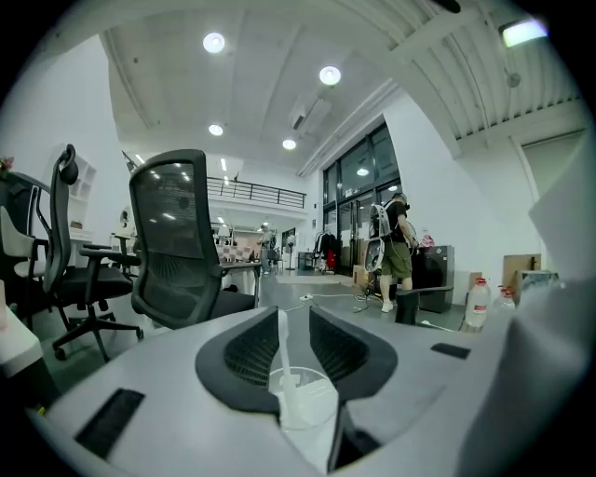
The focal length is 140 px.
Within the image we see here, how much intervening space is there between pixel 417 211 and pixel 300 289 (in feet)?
9.010

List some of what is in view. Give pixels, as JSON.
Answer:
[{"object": "cup", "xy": [311, 409]}, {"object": "toothbrush", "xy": [282, 347]}]

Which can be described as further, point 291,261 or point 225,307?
point 291,261

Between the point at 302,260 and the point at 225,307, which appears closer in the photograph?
the point at 225,307

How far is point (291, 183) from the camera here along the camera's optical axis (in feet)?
21.760

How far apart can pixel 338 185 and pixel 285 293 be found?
4490mm

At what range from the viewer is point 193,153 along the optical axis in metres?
0.299

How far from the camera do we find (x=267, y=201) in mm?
6019

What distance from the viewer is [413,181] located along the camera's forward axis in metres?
2.261

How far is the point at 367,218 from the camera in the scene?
151.24 inches

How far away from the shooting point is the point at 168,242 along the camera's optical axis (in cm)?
38.8

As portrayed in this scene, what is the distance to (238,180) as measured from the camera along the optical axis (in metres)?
5.743

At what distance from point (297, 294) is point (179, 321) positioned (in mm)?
2078

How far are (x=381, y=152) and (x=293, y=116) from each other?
300.2cm

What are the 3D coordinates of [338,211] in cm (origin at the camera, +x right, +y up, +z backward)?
(150.2, 97.8, -500.6)

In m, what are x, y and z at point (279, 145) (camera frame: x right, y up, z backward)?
(-0.797, 4.177, -5.640)

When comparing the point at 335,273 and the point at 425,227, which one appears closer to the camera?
the point at 425,227

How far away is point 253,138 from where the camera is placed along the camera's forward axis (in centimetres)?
515.9
